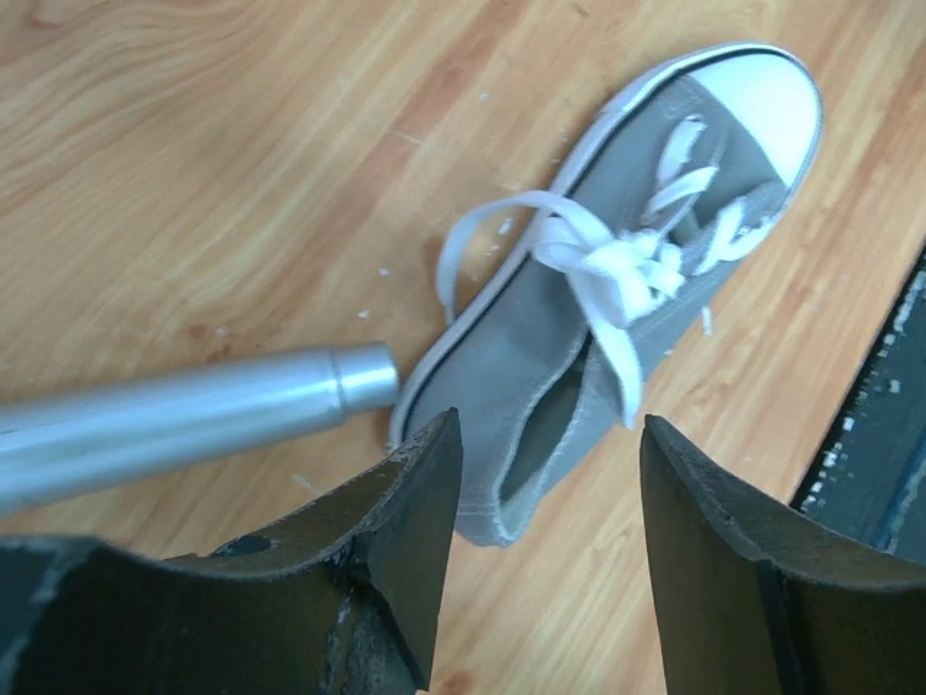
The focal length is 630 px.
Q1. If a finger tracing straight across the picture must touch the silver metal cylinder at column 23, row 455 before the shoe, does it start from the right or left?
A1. left

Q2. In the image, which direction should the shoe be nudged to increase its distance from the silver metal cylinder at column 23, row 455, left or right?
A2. right

